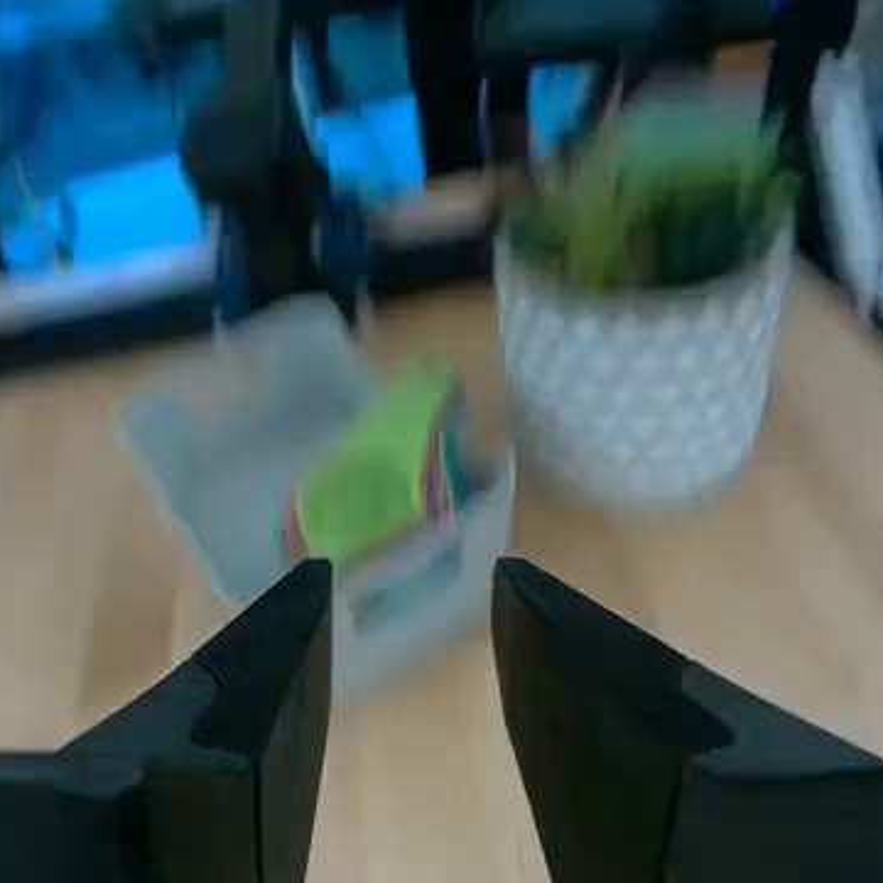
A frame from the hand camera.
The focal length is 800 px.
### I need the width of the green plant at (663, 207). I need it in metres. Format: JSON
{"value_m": 0.079}

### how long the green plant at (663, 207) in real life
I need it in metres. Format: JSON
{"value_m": 0.121}

